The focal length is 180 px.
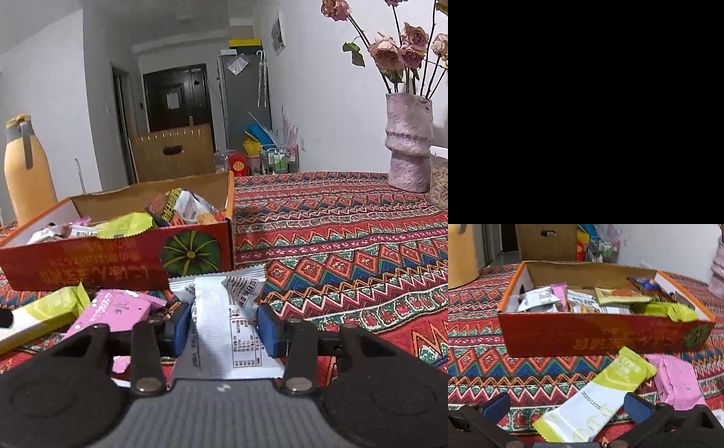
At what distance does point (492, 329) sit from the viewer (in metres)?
0.263

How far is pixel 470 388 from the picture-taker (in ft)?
0.565

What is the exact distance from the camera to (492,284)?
1.340 feet

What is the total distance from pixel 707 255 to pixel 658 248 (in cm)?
52.1

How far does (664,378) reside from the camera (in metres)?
0.198

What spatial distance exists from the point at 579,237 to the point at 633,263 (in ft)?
3.962

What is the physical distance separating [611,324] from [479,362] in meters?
0.179

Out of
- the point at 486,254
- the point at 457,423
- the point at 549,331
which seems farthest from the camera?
the point at 486,254

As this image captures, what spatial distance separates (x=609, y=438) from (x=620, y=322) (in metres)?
0.129

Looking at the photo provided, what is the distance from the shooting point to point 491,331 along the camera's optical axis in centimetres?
26.0

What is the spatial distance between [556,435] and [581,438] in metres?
0.022

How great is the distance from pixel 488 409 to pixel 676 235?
135.0 cm

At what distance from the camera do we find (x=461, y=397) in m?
0.160

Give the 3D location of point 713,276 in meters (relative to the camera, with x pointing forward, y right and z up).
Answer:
(0.613, 0.571, 0.273)

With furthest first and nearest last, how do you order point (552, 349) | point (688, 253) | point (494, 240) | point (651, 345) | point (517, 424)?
1. point (494, 240)
2. point (688, 253)
3. point (651, 345)
4. point (552, 349)
5. point (517, 424)

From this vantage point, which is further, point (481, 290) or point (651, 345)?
point (481, 290)

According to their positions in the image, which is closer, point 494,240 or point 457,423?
point 457,423

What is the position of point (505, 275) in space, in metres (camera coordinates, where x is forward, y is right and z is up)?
(0.464, -0.232, 0.181)

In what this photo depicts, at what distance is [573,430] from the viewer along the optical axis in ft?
0.458

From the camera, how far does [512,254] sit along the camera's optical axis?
12.180ft

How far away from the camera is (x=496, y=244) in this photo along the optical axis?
3.411 m

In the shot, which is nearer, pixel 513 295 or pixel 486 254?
pixel 513 295

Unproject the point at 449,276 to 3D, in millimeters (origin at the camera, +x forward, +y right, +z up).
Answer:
(371, -373, 178)
